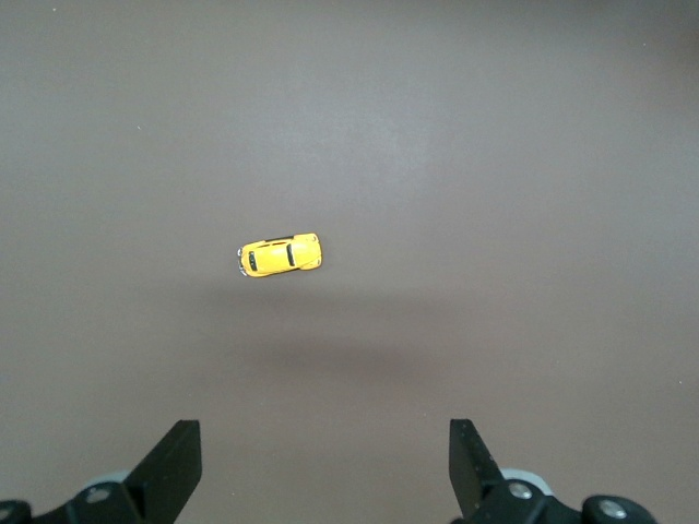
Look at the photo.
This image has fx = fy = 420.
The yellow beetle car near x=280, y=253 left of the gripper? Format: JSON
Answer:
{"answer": true}
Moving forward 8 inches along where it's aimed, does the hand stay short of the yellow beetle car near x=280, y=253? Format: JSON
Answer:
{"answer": true}
